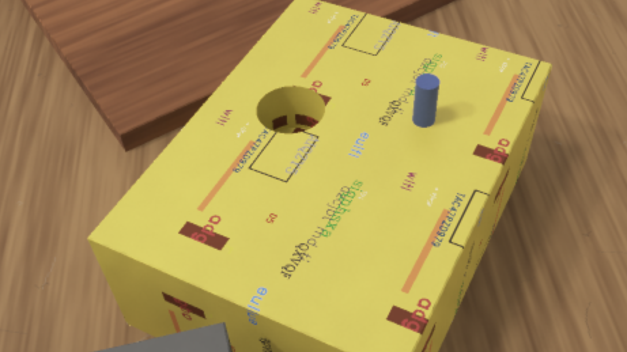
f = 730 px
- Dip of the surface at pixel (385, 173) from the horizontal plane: 0°
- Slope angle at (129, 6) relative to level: 0°
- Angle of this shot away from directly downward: 42°
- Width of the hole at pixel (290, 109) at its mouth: 1 in
